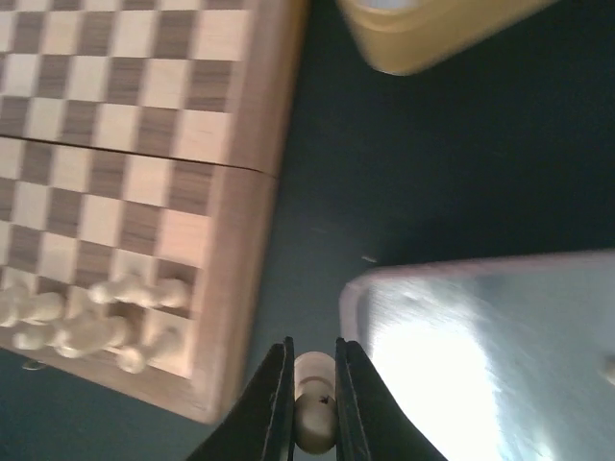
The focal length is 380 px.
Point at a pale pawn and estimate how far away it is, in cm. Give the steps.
Location: (133, 357)
Opposite edges: (119, 365), (180, 339)
Size in pixels = √((180 − 119)² + (365 − 339)²) = 66 px
Actual size ≈ 3.4 cm
Distance from the camera = focal length × actual size ÷ size in pixels = 380 × 3.4 ÷ 66 = 19.6 cm
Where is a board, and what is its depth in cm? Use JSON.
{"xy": [139, 105], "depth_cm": 22.7}
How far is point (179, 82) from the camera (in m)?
0.219
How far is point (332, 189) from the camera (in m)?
0.214
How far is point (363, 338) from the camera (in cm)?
20.5
